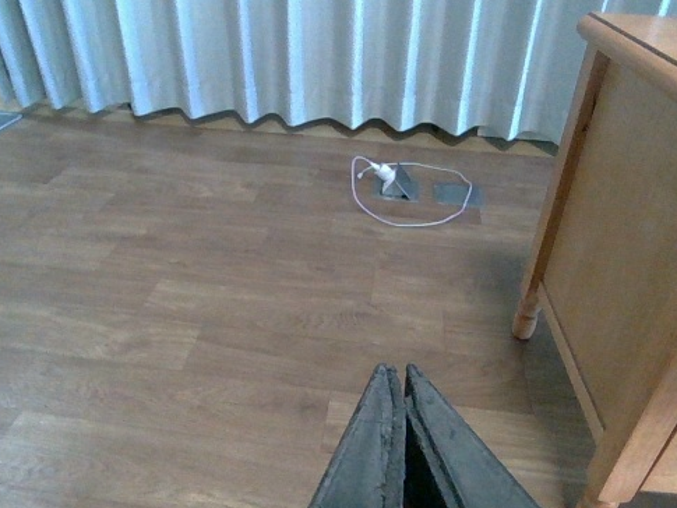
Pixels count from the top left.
Prompt: Find the depth of pixel (x=67, y=99).
Response: Approx. 6.1 ft

Prompt: depth check: pixel (x=545, y=6) vs pixel (x=451, y=296), which is farther
Response: Pixel (x=545, y=6)

Prompt: What distance is pixel (x=599, y=472) from the camera at?
Response: Approx. 2.0 ft

Prompt: please estimate depth for pixel (x=126, y=16)
Response: Approx. 5.4 ft

Prompt: Depth estimate for pixel (x=193, y=83), please.
Response: Approx. 5.7 ft

